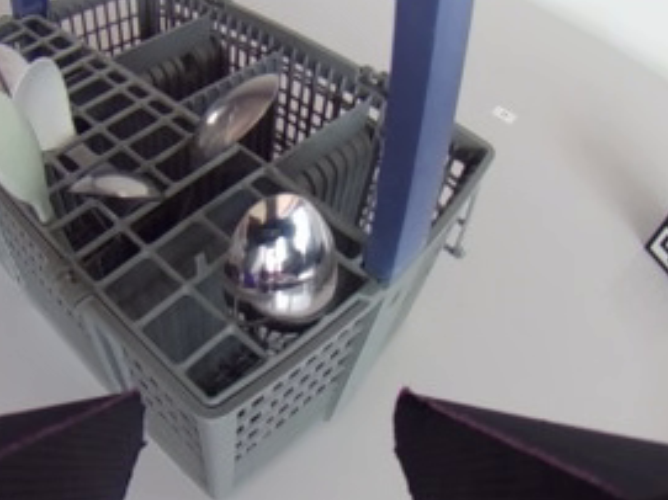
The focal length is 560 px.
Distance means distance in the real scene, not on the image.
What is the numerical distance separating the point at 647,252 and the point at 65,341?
1.254 ft

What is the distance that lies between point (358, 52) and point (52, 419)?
0.438m

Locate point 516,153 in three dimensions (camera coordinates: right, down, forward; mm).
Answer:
(139, -73, 406)

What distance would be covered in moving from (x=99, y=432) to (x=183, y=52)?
221 millimetres

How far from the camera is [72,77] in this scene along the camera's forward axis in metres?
0.203

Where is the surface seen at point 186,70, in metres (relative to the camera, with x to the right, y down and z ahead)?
(-0.073, -0.091, 0.266)

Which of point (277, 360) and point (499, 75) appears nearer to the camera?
point (277, 360)

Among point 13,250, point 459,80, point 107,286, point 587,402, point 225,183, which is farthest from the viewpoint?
point 587,402

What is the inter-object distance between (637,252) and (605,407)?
5.32 inches

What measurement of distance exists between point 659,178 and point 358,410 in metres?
0.347

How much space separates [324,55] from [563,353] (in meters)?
0.208

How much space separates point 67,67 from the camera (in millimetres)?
203

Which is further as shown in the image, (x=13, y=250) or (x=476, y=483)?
(x=13, y=250)

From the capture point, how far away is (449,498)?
0.287 ft

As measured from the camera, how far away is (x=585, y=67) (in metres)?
0.528

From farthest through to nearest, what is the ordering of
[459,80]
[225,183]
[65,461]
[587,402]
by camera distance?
[587,402] → [225,183] → [459,80] → [65,461]

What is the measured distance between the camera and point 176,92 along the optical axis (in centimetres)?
26.4

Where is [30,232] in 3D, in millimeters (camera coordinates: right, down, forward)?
(-93, -6, 155)

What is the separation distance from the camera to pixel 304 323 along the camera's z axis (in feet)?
0.480

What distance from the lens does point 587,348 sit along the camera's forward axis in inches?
12.01

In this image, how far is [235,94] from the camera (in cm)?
16.8

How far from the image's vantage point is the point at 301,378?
0.169m

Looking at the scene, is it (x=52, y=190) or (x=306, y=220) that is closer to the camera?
(x=306, y=220)
